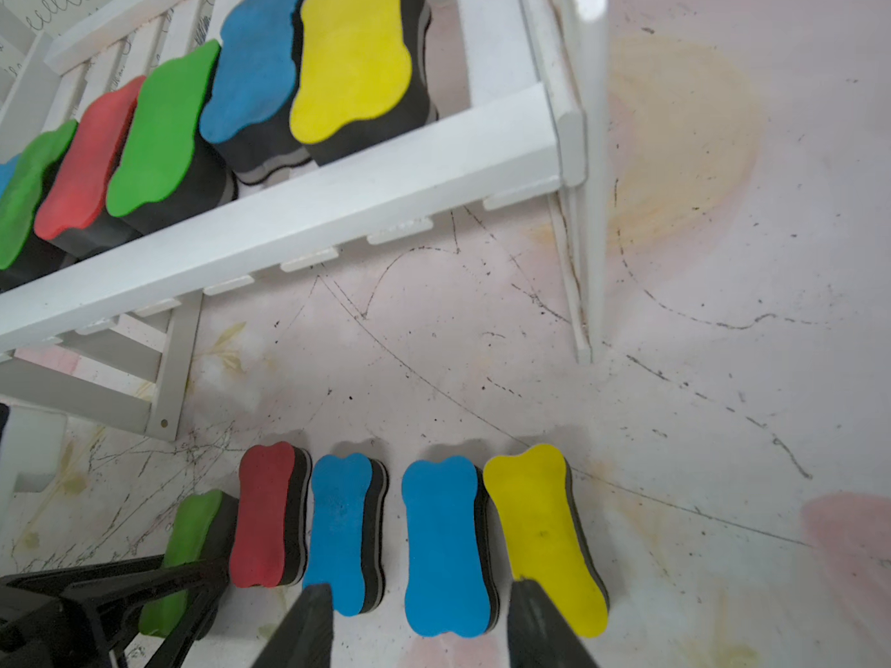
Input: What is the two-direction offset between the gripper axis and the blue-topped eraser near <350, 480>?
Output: left 35 mm, down 67 mm
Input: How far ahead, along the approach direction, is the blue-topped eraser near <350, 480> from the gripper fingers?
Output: 113 mm
